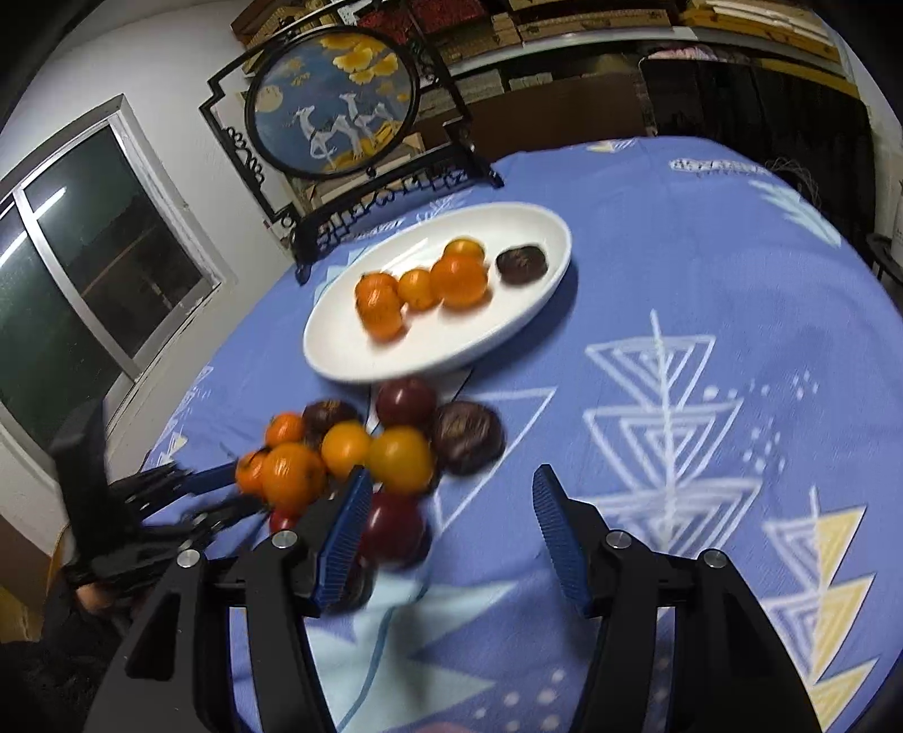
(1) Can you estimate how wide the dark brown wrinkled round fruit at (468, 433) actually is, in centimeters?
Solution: Somewhere near 3.9 cm.
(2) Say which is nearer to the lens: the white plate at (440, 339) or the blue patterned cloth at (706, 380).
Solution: Pretty sure it's the blue patterned cloth.
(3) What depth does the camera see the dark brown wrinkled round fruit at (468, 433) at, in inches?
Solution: Close to 7.1 in.
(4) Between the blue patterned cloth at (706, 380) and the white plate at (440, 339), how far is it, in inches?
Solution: Straight line: 7.5 in.
